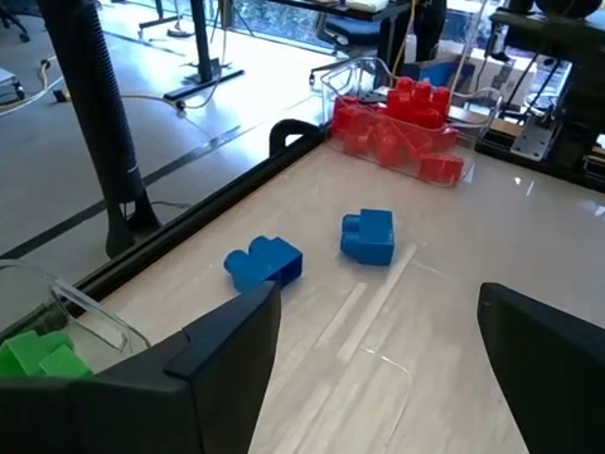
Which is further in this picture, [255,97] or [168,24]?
[168,24]

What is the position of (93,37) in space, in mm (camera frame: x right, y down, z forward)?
(-596, -544, 1213)

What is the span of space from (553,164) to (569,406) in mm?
672

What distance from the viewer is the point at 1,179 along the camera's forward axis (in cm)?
206.6

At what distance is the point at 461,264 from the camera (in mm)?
467

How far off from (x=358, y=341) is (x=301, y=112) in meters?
2.57

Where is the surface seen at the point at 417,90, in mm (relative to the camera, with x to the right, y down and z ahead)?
(190, -225, 661)

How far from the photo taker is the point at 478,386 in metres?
0.35

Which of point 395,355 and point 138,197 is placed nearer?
point 395,355

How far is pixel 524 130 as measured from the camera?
2.296 ft

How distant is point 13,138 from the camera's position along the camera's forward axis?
2.38 m

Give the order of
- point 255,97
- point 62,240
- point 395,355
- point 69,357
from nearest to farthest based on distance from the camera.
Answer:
point 69,357 < point 395,355 < point 62,240 < point 255,97

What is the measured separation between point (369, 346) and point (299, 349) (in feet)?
0.22

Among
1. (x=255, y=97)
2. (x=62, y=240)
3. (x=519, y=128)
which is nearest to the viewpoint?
(x=519, y=128)

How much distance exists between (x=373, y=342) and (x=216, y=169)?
1.96 meters

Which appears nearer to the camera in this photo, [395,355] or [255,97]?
[395,355]

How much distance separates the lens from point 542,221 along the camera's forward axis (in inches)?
20.99

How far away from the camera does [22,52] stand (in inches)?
134.56

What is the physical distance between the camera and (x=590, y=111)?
0.55 m

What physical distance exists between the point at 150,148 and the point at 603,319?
2357mm

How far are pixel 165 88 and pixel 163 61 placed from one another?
577 millimetres

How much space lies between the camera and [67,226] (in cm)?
180.9

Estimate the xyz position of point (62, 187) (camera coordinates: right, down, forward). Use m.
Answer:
(-1.146, -0.190, 2.031)
